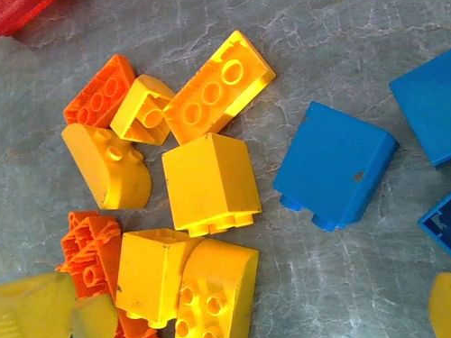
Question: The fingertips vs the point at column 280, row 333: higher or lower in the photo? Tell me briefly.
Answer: In the photo, the fingertips appear higher than the point at column 280, row 333.

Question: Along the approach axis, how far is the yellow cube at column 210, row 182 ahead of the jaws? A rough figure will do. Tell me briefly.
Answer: 7 centimetres forward.

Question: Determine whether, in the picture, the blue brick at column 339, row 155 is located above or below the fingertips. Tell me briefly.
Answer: In the picture, the blue brick at column 339, row 155 is above the fingertips.

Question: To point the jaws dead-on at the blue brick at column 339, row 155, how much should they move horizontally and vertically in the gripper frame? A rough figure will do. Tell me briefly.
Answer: 3 centimetres right and 2 centimetres up.

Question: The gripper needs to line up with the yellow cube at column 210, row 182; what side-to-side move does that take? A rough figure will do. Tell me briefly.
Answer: Just about 2 centimetres left.

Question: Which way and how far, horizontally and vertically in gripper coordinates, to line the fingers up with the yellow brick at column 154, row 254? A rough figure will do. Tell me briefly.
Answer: Move 5 centimetres left and 4 centimetres down.

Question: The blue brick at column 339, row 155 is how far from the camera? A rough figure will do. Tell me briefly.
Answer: About 13 centimetres.

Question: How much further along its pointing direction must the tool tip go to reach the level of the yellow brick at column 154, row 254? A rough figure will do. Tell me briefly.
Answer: 6 centimetres in the pointing direction.

